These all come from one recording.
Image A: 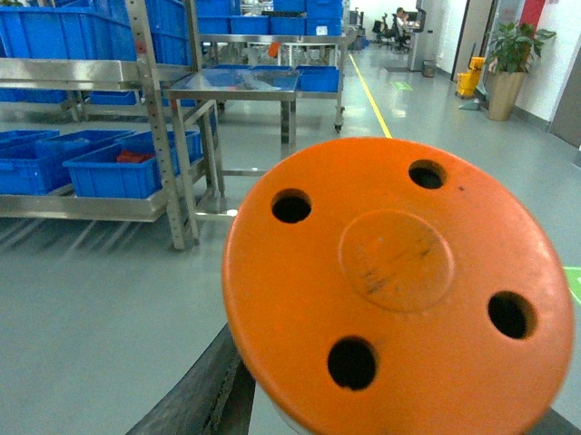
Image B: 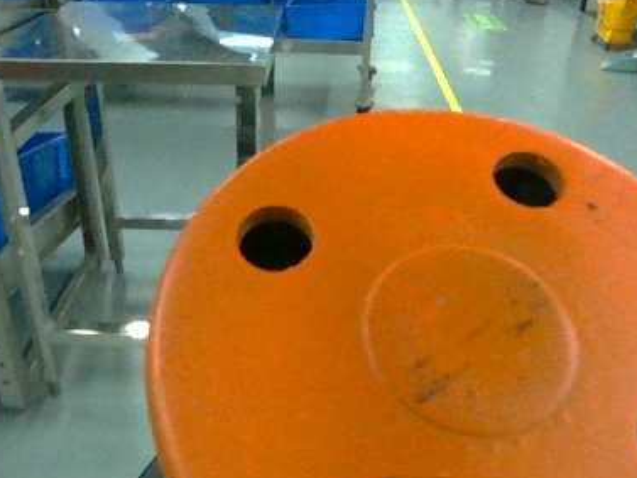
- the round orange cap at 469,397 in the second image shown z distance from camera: 0.078 meters
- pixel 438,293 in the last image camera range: 0.084 meters
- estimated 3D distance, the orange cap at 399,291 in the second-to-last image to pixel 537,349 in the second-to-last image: 0.028 meters
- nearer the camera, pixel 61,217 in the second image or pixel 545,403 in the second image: pixel 545,403 in the second image
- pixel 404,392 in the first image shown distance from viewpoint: 0.067 meters
